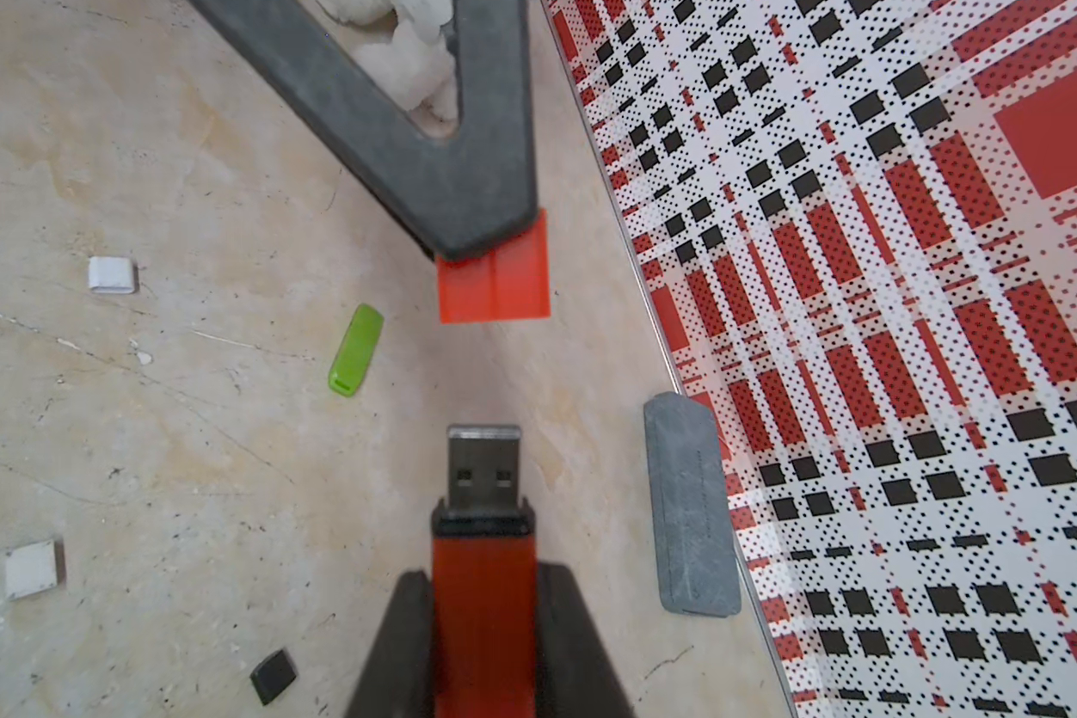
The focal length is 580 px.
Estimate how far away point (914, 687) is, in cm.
47.4
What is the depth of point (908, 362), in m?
0.47
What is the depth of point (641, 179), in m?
0.67
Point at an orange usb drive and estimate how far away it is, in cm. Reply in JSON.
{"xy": [482, 517], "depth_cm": 9.3}
